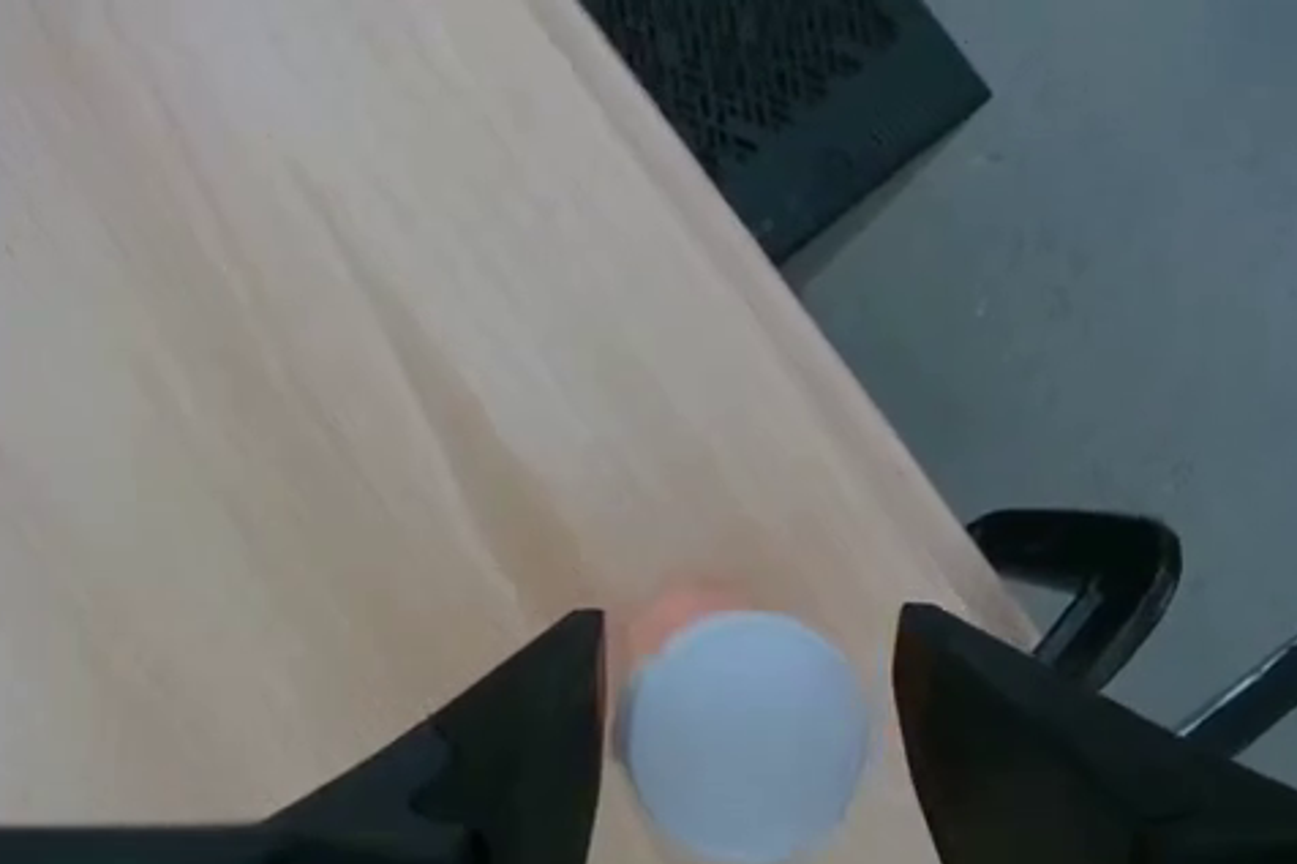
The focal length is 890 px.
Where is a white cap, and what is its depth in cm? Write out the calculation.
Position in the image: (647, 750)
Endpoints: (615, 707), (870, 752)
Span in pixels = √((870 − 615)² + (752 − 707)²) = 259 px
True span ≈ 2.7 cm
Depth = focal length × true span ÷ span in pixels = 890 × 2.7 ÷ 259 = 9.3 cm
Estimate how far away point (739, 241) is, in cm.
15.5
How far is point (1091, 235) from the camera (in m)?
0.951
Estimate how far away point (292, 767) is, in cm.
14.8
